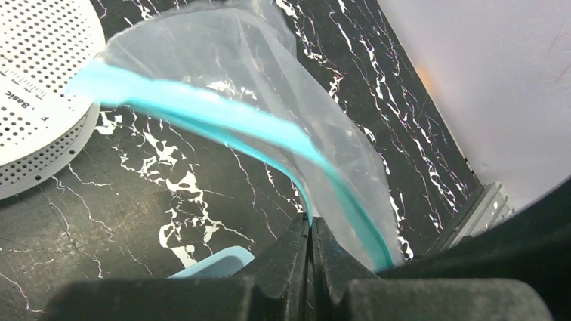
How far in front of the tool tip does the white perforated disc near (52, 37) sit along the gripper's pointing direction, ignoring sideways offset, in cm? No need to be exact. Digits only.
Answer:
13
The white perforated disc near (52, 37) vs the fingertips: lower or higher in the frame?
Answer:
higher
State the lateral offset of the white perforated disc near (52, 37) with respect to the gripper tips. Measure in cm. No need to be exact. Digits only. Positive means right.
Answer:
-17
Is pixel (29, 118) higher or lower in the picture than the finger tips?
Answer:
higher
